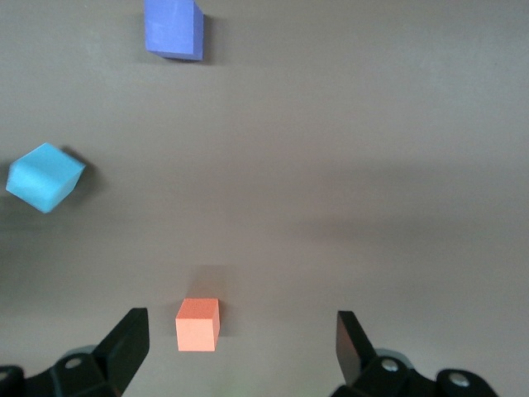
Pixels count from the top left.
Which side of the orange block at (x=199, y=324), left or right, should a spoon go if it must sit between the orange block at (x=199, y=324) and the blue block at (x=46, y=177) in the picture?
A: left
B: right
A
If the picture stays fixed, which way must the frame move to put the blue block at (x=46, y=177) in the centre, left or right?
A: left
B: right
A
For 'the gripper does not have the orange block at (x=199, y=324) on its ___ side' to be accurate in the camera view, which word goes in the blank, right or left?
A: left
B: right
B
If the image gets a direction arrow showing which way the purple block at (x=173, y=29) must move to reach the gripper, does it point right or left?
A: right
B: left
A
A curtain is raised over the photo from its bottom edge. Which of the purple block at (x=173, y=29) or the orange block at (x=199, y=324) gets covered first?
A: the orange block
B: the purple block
A
